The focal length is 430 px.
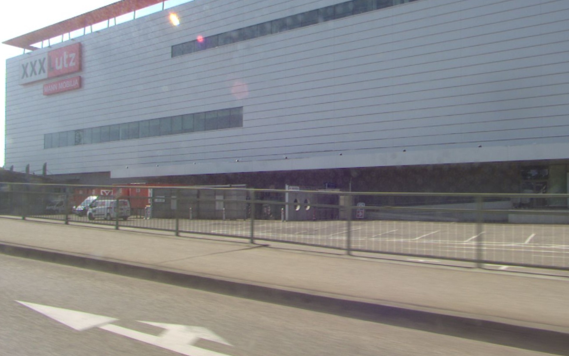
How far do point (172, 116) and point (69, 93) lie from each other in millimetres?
25145

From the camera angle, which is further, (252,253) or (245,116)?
(245,116)

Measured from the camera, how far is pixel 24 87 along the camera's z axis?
273ft

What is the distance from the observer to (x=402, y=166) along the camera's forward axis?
37319 millimetres

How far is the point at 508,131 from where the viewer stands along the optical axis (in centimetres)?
3704

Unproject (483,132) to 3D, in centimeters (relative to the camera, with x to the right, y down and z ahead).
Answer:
(1804, -395, 3822)

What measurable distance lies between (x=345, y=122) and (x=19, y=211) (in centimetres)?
3476

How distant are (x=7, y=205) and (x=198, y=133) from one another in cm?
4247

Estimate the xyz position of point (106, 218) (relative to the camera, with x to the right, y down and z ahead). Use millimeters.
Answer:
(-5270, 1175, 13322)

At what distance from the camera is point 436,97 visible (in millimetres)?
40809

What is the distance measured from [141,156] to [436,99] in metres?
42.4

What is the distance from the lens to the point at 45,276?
770cm

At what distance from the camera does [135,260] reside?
796 cm

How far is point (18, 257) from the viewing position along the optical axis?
9.61 meters

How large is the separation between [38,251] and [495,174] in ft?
124

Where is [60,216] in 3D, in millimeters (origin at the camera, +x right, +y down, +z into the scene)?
(-7201, 1201, 14600)

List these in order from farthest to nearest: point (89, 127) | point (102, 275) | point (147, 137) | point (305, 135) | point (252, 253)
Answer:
point (89, 127)
point (147, 137)
point (305, 135)
point (252, 253)
point (102, 275)

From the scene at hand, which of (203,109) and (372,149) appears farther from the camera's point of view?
(203,109)

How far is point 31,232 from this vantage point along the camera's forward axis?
471 inches

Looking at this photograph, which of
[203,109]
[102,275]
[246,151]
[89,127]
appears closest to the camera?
[102,275]

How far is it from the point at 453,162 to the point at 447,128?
20.6 feet

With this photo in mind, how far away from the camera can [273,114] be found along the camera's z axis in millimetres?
51563

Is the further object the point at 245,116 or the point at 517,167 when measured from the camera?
the point at 245,116
